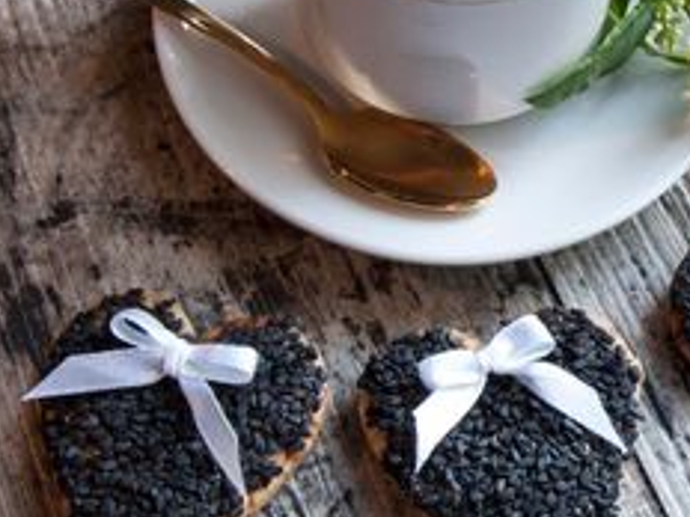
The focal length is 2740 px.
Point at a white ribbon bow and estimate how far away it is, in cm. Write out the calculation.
Location: (159, 366)
Edges: (66, 358), (239, 441)
Span in the image = sqrt((239 - 66)^2 + (441 - 358)^2) = 192 px
True span: about 4.5 cm
Distance = focal length * true span / span in the image = 2740 * 4.5 / 192 = 64.2 cm
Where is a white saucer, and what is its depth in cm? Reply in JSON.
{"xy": [524, 153], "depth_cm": 68.1}
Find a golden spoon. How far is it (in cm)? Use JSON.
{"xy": [340, 129], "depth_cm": 66.8}
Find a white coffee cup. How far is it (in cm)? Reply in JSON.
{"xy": [402, 10], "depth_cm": 63.2}
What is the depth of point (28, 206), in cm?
67.7
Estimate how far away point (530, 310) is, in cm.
68.4
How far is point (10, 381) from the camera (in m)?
0.657
